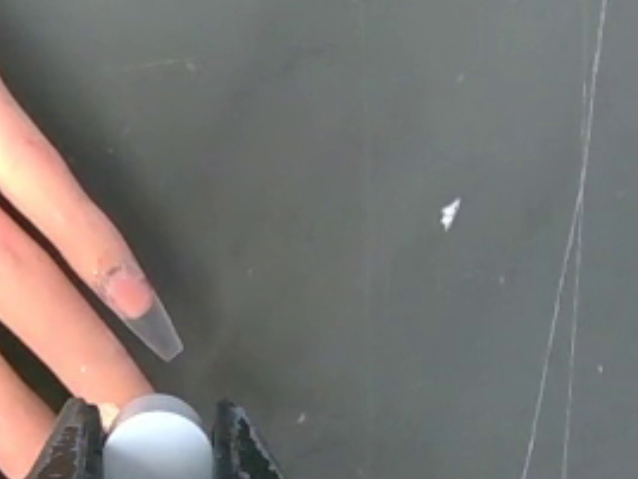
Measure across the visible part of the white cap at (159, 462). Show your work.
Real size ≈ 1.4 cm
Edge pixels: (103, 462), (210, 462)
Apparent size = 210 − 103 = 107 px
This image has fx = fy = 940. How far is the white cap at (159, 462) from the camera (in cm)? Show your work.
Depth = focal length × real size ÷ apparent size = 940 × 1.4 ÷ 107 = 12.3 cm
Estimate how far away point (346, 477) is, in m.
0.190
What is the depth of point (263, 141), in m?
0.203
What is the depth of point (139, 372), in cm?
18.2
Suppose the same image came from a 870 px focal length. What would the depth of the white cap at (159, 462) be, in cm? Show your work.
Depth = focal length × real size ÷ apparent size = 870 × 1.4 ÷ 107 = 11.4 cm
